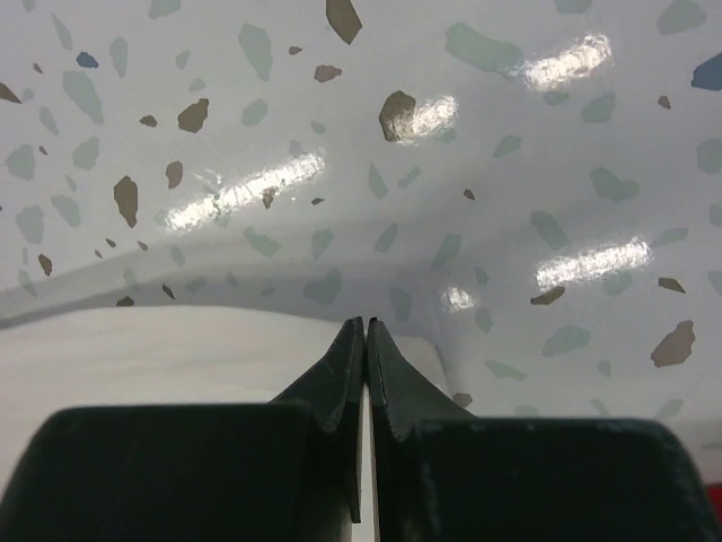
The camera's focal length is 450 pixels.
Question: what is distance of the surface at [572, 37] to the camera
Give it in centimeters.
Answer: Approximately 15.2 cm

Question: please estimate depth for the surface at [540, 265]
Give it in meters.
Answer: Approximately 0.180 m

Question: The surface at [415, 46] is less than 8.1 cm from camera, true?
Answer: Nope

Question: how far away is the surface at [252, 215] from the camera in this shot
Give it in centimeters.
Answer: Approximately 20.3 cm

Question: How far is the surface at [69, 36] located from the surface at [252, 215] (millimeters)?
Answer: Approximately 112 mm

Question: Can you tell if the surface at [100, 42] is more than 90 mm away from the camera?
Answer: Yep

